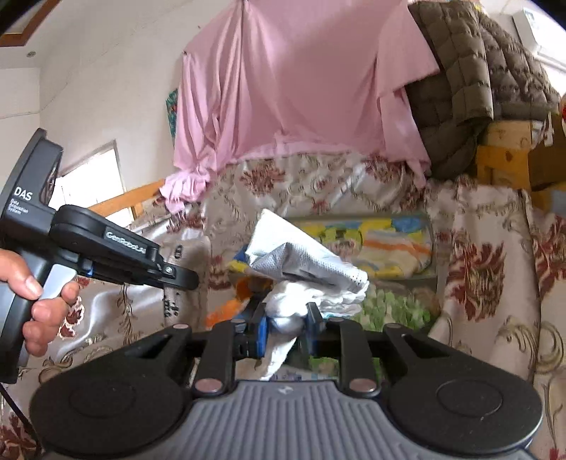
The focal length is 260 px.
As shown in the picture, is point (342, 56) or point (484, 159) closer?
point (484, 159)

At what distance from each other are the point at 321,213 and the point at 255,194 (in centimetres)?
21.6

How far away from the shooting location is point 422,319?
0.824 feet

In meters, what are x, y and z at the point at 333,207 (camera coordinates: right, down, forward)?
(0.115, -0.096, 0.641)

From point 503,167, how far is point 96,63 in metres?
2.278

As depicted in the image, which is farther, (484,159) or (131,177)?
(131,177)

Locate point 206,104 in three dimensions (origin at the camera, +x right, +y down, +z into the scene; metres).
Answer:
(-0.393, -0.693, 1.110)

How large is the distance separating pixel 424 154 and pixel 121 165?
1668 millimetres

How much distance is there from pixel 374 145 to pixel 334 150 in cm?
25.6

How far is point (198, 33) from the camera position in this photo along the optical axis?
3.288 feet

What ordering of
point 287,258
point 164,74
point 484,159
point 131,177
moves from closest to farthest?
point 287,258
point 484,159
point 164,74
point 131,177

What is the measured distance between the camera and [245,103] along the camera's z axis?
1.045 m

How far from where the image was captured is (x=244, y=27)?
933 mm

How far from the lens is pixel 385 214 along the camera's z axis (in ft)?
1.821

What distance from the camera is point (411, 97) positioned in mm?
672

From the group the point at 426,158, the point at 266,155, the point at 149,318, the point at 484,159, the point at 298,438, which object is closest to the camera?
the point at 298,438

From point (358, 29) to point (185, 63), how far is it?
87.6 cm

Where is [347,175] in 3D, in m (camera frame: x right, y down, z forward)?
(0.165, -0.192, 0.683)

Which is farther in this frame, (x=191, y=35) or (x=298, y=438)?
(x=191, y=35)

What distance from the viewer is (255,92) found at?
1.017 m

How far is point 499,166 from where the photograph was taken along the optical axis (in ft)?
1.499

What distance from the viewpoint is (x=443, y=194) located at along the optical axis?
0.584m

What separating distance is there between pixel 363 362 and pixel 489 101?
69.8 cm
